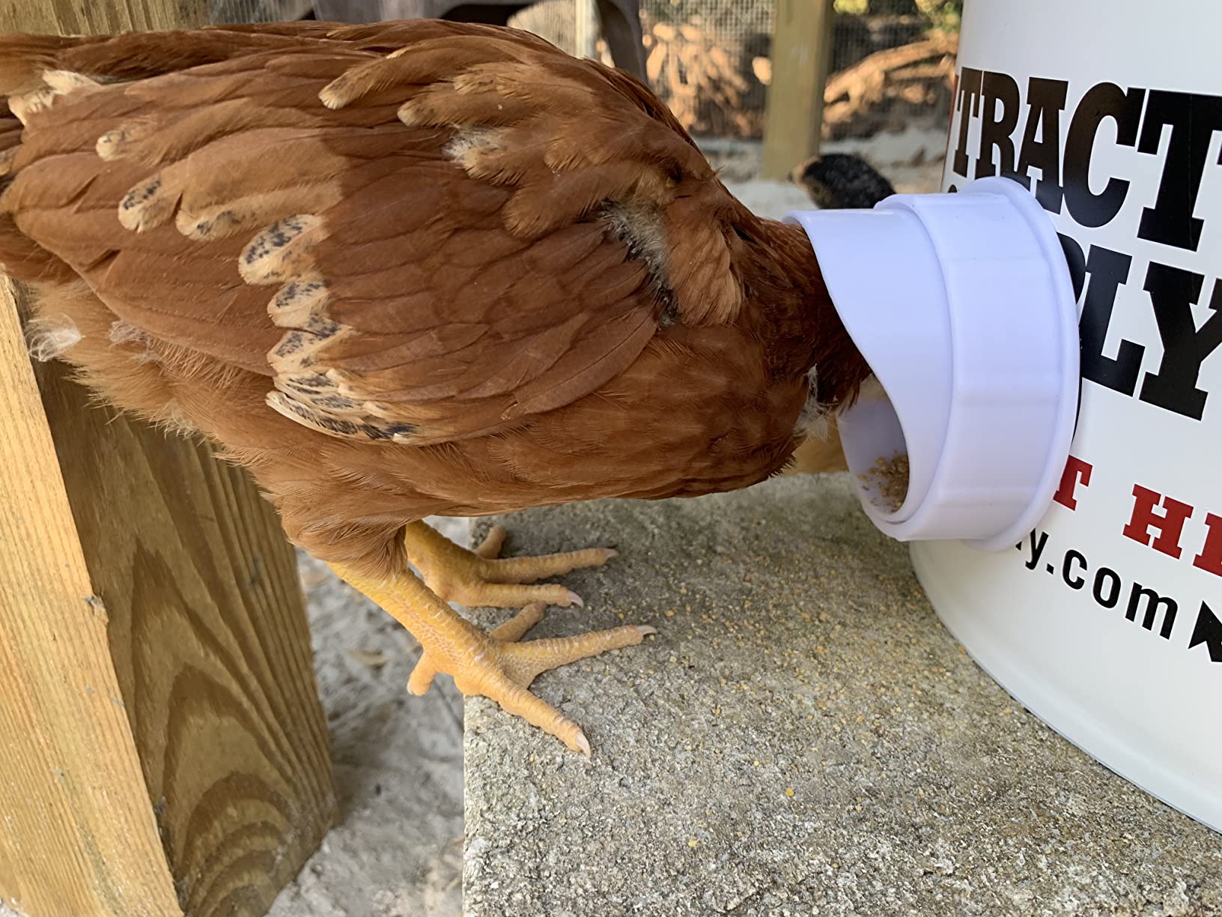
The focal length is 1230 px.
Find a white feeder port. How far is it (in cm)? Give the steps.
Position in the image: (955, 358)
Edges: (936, 197), (976, 545)
Size in pixels = sqrt((976 - 936)**2 + (545 - 197)**2) = 350 px
Actual size ~ 10.0 cm
Depth = focal length * actual size / size in pixels = 1230 * 10.0 / 350 = 35.1 cm
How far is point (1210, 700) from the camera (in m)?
0.319
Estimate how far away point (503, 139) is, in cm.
31.4
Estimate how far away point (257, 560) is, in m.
0.437
